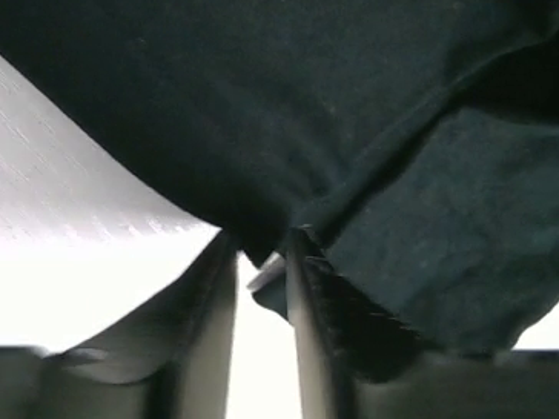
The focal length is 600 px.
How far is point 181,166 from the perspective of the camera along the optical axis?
13.2cm

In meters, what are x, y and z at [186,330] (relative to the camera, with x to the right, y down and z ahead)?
(-0.013, 0.017, 0.085)

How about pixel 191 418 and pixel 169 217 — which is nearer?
pixel 191 418

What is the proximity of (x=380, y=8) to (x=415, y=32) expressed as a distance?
1.2 cm

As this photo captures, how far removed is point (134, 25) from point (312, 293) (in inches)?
2.28

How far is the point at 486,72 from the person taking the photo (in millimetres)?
149

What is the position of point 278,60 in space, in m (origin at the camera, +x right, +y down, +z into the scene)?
(0.000, -0.031, 0.125)

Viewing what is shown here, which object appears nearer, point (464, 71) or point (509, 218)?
point (464, 71)

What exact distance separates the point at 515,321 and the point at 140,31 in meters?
0.168

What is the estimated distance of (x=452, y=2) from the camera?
0.430ft

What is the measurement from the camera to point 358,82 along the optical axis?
5.36 inches

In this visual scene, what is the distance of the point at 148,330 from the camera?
85mm

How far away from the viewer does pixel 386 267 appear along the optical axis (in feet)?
0.606

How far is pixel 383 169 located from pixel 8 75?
9.4 cm

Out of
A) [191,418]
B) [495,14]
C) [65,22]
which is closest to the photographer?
[191,418]

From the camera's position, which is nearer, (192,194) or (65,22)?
(65,22)

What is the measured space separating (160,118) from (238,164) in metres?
0.022

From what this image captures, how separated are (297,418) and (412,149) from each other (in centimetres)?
12.2

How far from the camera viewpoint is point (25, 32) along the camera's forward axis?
0.102 m

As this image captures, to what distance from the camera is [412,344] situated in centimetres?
8.1

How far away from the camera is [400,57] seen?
13.6 centimetres

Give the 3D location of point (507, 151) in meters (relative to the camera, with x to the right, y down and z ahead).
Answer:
(0.064, -0.017, 0.170)

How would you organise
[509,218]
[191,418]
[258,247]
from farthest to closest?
[509,218] → [258,247] → [191,418]
